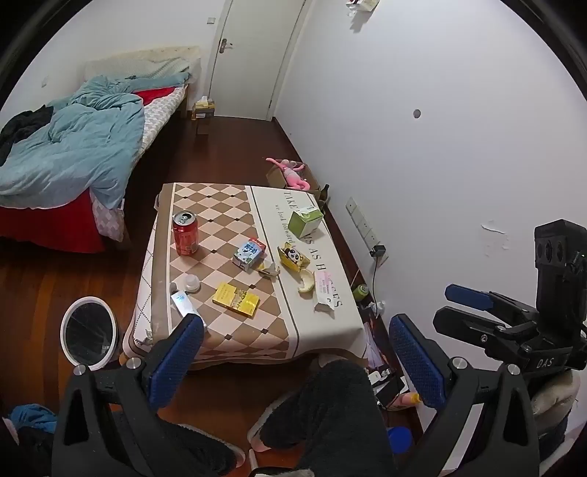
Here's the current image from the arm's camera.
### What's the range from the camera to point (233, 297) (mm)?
The range from the camera to point (233, 297) is 512 mm.

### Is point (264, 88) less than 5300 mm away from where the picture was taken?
yes

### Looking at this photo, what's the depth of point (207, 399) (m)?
Point (207, 399) appears at a camera distance of 0.670 m.

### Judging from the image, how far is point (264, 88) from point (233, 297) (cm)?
The estimated distance from point (233, 297) to point (264, 88) is 272.9 cm.

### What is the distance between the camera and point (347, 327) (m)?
The camera sees point (347, 327) at a depth of 0.562 m.

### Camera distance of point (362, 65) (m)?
In this image, the depth of point (362, 65) is roughly 1.012 m.

